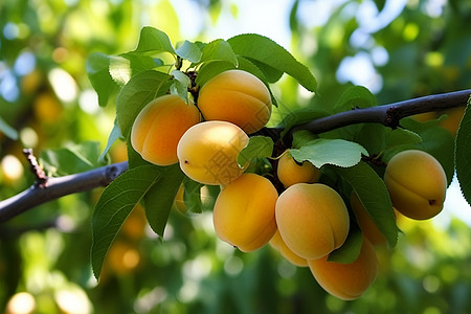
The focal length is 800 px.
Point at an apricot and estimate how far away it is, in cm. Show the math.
Location: (246, 212)
Endpoints: (239, 248), (254, 174)
Apparent span = sqrt((254 - 239)^2 + (248 - 174)^2) = 76 px
Real span ≈ 4.8 cm
Distance from the camera = focal length * real span / apparent span = 800 * 4.8 / 76 = 50.5 cm
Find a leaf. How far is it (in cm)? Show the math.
Location: (118, 208)
Endpoints: (93, 272), (143, 165)
Apparent span = sqrt((143 - 93)^2 + (272 - 165)^2) = 118 px
Real span ≈ 7.9 cm
Distance from the camera = focal length * real span / apparent span = 800 * 7.9 / 118 = 53.6 cm
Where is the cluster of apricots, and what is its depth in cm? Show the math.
Location: (260, 199)
Endpoints: (140, 114), (385, 240)
Apparent span = sqrt((385 - 140)^2 + (240 - 114)^2) = 276 px
Real span ≈ 17.6 cm
Distance from the camera = focal length * real span / apparent span = 800 * 17.6 / 276 = 51.0 cm
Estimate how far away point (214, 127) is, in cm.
49.0
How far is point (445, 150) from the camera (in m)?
0.579
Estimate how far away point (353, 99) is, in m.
0.547
